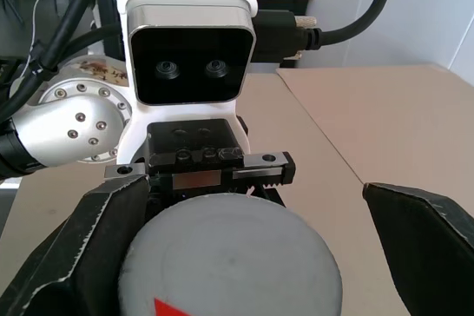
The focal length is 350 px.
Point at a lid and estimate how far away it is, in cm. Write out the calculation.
Location: (230, 273)
Edges: (121, 267), (340, 281)
Size in the image = √((340 − 121)² + (281 − 267)²) = 219 px
Physical size ≈ 4.7 cm
Distance from the camera = focal length × physical size / size in the image = 350 × 4.7 / 219 = 7.5 cm
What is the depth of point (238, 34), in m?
0.113
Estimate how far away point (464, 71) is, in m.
0.715
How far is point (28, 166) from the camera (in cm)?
21.6
